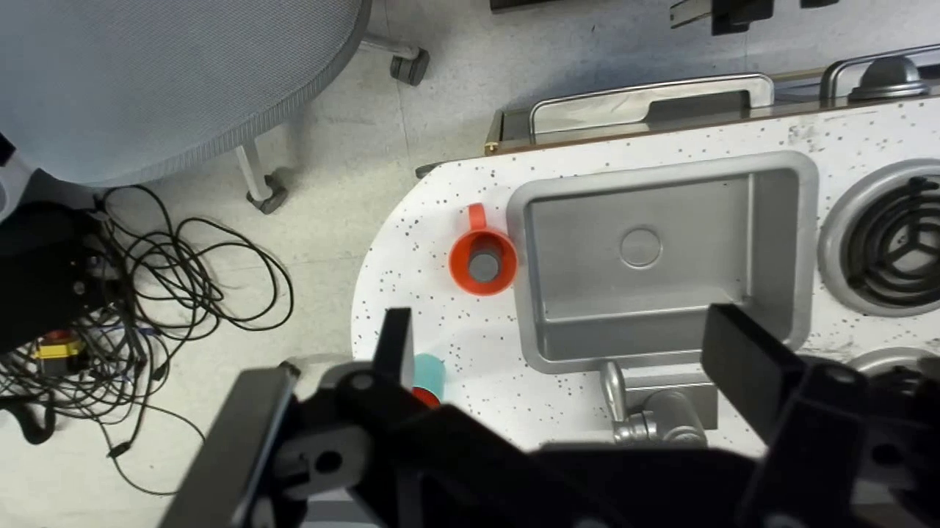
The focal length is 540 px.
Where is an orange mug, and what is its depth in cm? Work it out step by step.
Location: (485, 261)
Endpoints: (457, 241), (517, 265)
Apparent size = sqrt((517 - 457)**2 + (265 - 241)**2) = 65 px
True size ~ 5.2 cm
Distance from the camera = focal length * true size / apparent size = 540 * 5.2 / 65 = 43.2 cm
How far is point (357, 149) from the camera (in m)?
1.015
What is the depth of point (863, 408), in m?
0.105
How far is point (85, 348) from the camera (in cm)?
120.8
